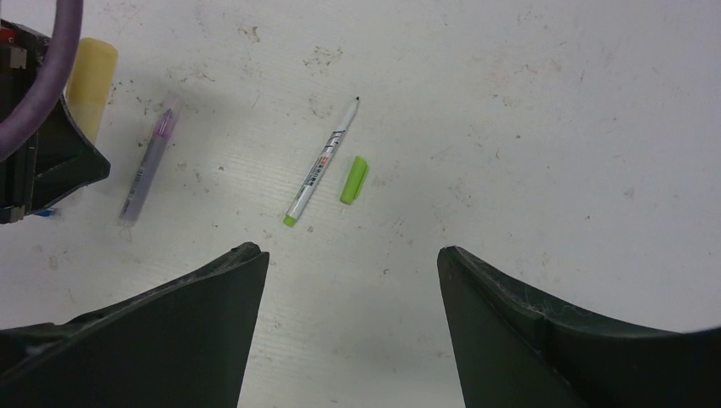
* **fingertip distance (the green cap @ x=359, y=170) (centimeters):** 19
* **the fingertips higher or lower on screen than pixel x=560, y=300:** higher
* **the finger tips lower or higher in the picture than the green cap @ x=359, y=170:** lower
